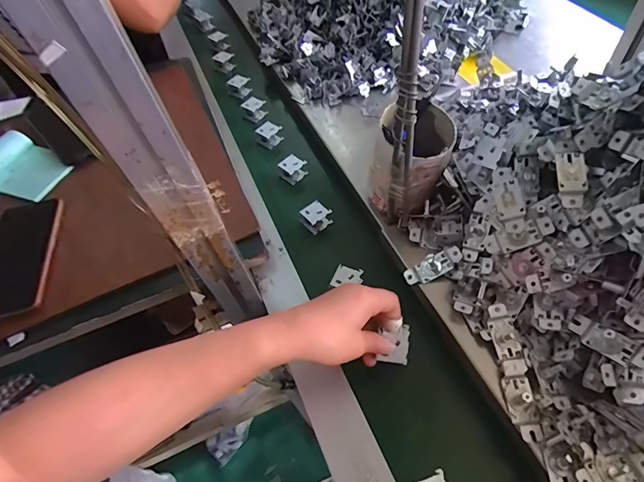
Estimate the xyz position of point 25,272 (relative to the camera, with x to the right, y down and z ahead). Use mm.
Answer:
(-355, 38, 513)

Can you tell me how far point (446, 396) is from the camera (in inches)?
17.15

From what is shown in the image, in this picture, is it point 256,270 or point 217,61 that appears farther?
point 217,61

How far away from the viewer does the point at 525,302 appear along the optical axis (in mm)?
378

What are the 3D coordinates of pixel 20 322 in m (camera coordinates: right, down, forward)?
(-0.319, 0.087, 0.453)

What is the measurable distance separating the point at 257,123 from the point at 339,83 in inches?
5.80

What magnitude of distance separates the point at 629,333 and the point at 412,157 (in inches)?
9.78

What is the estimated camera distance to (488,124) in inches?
17.69

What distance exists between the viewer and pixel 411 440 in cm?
43.4

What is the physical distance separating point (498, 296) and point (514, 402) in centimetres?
9.9

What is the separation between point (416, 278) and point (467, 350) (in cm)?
9.0

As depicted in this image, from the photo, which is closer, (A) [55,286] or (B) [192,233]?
(B) [192,233]

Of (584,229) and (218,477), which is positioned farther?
(218,477)

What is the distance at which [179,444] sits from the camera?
0.962 metres

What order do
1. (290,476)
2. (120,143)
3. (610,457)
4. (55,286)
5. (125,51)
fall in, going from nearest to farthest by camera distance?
(125,51), (120,143), (610,457), (55,286), (290,476)

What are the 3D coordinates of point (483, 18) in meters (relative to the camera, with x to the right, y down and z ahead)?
(0.297, -0.407, 0.709)

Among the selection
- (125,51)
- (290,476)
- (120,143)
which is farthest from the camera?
(290,476)

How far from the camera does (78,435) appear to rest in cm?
27.8

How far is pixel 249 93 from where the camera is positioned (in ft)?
2.383

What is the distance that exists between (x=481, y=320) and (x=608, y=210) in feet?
0.495

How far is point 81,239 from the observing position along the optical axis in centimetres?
50.7

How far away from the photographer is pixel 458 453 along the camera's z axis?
419mm

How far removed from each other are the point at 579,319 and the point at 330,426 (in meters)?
0.253
